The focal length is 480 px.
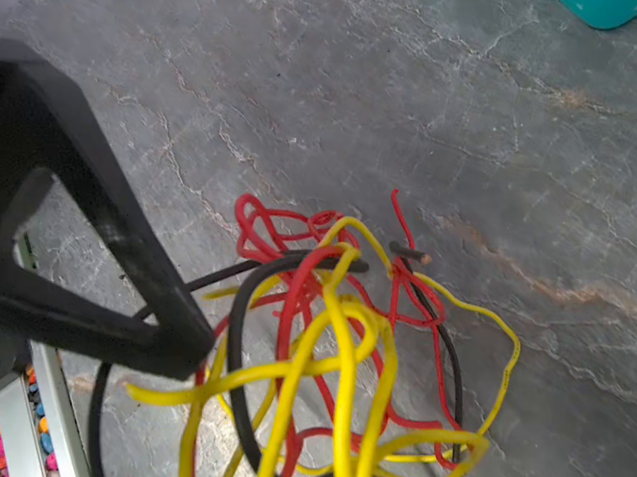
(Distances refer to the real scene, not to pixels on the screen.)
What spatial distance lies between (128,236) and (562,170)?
0.754 ft

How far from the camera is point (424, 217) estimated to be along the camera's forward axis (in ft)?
0.892

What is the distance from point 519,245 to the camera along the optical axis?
0.820ft

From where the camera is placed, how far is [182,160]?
0.342 meters

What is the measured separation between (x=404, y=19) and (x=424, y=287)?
18.6cm

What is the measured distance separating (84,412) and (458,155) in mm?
263

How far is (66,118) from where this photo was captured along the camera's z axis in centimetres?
12.1

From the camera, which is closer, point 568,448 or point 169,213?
point 568,448

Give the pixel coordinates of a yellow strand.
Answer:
(353, 416)

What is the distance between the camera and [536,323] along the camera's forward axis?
0.233 metres

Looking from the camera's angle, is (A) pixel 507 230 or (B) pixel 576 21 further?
(B) pixel 576 21

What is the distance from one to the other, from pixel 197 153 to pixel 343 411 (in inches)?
10.99

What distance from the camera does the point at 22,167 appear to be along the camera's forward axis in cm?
12.1

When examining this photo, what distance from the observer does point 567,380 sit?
0.721 feet

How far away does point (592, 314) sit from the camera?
0.227 m

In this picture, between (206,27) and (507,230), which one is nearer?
(507,230)

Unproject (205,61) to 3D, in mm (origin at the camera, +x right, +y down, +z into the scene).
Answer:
(-86, -128, 373)

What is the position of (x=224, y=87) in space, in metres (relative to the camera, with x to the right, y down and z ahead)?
(-0.068, -0.105, 0.357)
